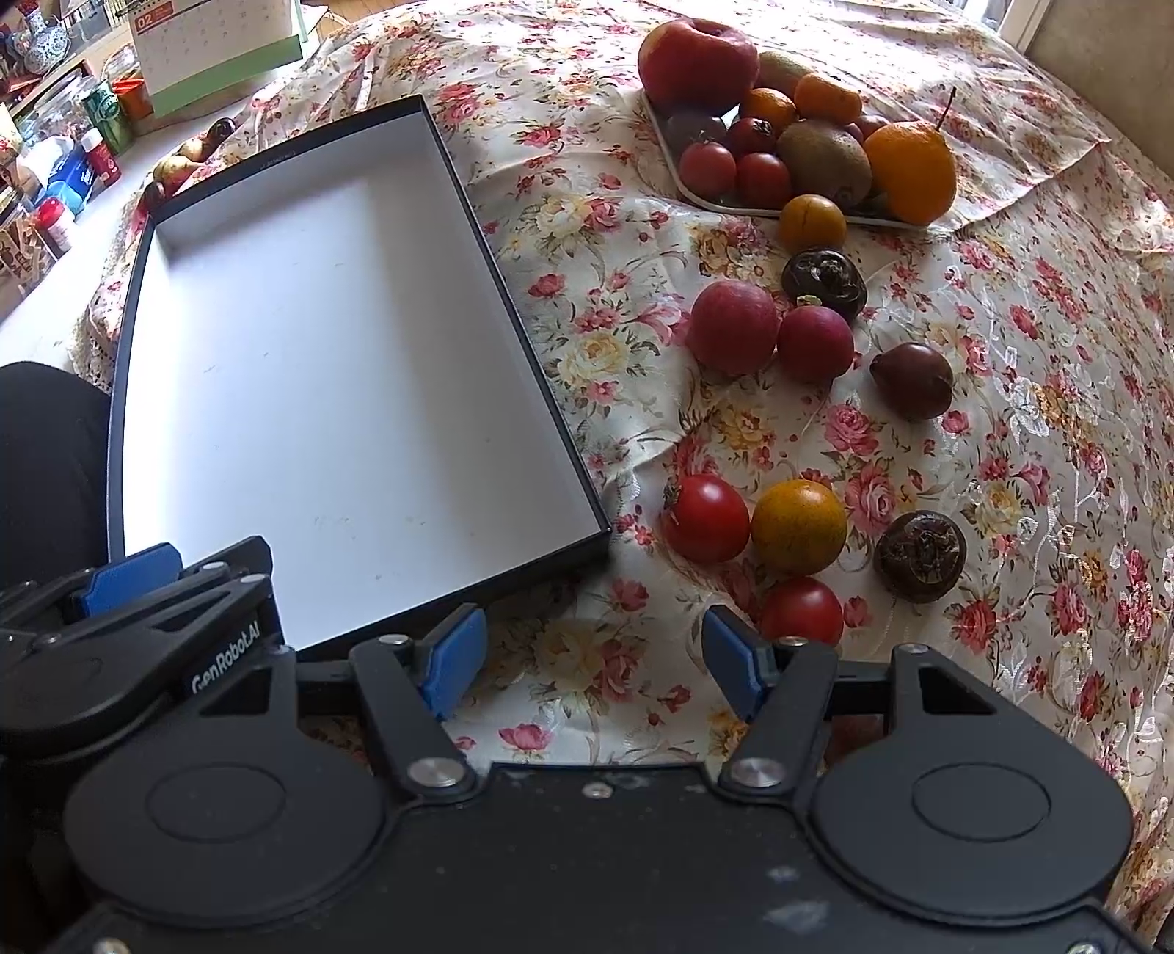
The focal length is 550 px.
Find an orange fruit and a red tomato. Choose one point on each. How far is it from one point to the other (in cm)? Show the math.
Orange fruit: at (800, 521), depth ≈ 19.7 cm
Red tomato: at (706, 518), depth ≈ 20.6 cm
Gap in the image plane ≈ 3.5 cm
Depth gap = 20.6 − 19.7 = 0.9 cm
Straight-line distance = √(gap in the image plane² + depth gap²) = √(3.5² + 0.9²) = 3.6 cm
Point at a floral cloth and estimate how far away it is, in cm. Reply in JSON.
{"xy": [1045, 303], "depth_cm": 27.0}
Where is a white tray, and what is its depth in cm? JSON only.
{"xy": [328, 379], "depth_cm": 25.1}
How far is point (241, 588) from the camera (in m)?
0.106
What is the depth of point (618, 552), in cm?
21.1
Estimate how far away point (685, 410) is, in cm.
23.6
